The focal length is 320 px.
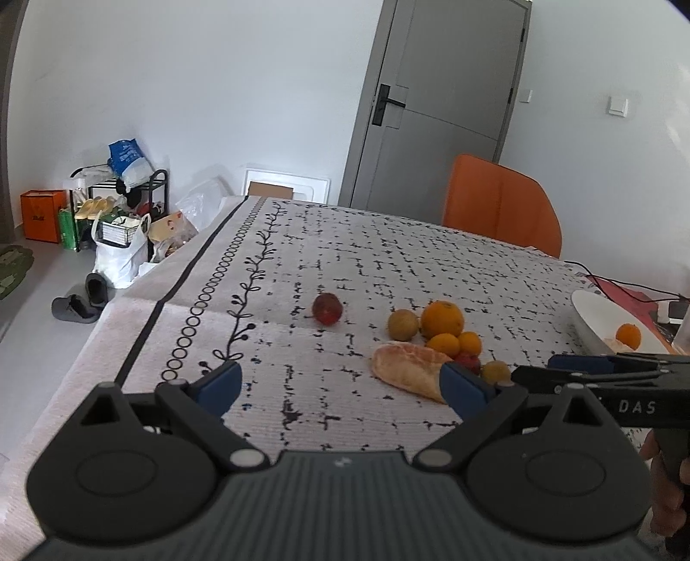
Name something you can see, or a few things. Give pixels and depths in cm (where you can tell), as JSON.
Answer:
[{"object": "shoe rack", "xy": [117, 203], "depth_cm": 144.0}, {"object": "small orange", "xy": [628, 335]}]

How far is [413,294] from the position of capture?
1.045 feet

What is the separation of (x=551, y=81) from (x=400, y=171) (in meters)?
1.02

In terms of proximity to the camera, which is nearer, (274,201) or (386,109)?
(274,201)

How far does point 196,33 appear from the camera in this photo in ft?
3.86

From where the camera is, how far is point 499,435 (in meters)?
0.07

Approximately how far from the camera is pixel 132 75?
1.23m

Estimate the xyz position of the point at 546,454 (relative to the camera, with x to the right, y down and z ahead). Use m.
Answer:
(0.044, 0.036, 0.053)

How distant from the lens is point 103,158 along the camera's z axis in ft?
4.76

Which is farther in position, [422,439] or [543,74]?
[543,74]

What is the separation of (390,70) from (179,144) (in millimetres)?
1215

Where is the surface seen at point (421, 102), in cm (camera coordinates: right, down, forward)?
(42.5, -100.4, 148.8)

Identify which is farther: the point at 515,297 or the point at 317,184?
the point at 317,184

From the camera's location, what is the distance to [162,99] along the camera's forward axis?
4.432 ft

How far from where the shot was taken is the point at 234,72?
133.9 centimetres

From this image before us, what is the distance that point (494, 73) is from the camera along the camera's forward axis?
54.84 inches

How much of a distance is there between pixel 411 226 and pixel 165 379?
1.519ft

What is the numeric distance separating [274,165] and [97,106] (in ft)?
4.08
